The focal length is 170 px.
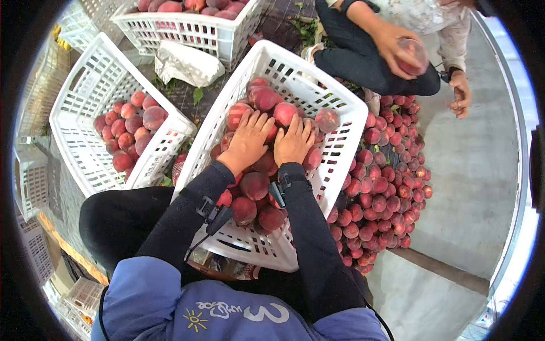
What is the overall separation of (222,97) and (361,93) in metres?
0.763

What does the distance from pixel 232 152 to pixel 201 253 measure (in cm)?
51.3

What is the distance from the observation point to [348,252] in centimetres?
77.0

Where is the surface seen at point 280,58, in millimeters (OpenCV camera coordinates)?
(7, -276, 375)

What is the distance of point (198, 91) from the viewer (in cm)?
57.2

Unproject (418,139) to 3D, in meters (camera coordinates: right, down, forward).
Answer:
(0.932, -0.193, 0.867)

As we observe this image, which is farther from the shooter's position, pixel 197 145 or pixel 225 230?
pixel 225 230

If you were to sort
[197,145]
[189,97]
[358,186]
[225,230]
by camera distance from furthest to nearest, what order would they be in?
1. [358,186]
2. [189,97]
3. [225,230]
4. [197,145]

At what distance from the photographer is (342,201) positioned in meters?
0.768

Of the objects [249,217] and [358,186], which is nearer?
[249,217]

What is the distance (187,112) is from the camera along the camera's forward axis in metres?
0.566

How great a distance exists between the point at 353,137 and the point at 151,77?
2.536 feet

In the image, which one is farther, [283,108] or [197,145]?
[283,108]

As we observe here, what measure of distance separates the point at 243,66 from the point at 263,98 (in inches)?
4.70

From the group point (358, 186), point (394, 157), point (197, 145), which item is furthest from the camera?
point (394, 157)

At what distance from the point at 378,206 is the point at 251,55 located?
0.801 m

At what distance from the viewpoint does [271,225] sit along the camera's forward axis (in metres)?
0.502

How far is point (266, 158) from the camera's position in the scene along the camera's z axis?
0.470m

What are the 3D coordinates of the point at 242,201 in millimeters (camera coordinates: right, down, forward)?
(-93, 87, 448)

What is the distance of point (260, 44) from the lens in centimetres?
33.1

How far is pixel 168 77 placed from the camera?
0.475m

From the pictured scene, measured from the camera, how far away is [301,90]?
49.6 centimetres

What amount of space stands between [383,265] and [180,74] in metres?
1.352
